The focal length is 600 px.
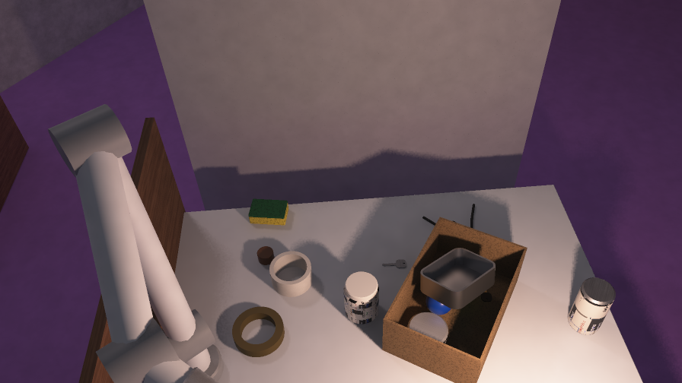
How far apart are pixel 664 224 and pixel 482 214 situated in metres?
1.147

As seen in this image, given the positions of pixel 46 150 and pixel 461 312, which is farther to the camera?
pixel 46 150

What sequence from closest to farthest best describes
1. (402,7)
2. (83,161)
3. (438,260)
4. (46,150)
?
1. (83,161)
2. (438,260)
3. (402,7)
4. (46,150)

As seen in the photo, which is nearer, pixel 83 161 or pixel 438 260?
pixel 83 161

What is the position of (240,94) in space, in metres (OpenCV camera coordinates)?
(-0.271, -0.261, 1.598)

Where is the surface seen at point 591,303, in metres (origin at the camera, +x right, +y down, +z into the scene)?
(0.499, 0.223, 1.183)

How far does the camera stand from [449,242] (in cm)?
138.4

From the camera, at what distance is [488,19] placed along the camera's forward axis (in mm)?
1488

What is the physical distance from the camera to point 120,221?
0.823 m

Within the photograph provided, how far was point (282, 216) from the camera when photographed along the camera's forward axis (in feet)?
4.865

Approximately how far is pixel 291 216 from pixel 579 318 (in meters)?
0.714

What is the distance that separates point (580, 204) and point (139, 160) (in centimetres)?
175.4

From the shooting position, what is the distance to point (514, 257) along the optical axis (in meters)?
1.309

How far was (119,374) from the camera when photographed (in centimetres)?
77.6

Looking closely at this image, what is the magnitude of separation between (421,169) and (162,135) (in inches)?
54.72

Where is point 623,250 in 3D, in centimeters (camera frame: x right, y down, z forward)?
(103.4, 21.6, 217.7)

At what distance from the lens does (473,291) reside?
1196 mm

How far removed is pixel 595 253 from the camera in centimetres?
217.1

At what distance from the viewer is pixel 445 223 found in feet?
4.417

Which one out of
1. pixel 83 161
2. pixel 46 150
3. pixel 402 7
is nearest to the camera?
pixel 83 161

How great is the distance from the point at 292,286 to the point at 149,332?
541 mm

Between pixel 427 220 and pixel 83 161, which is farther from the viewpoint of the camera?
pixel 427 220

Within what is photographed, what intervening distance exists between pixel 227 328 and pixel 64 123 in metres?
0.634
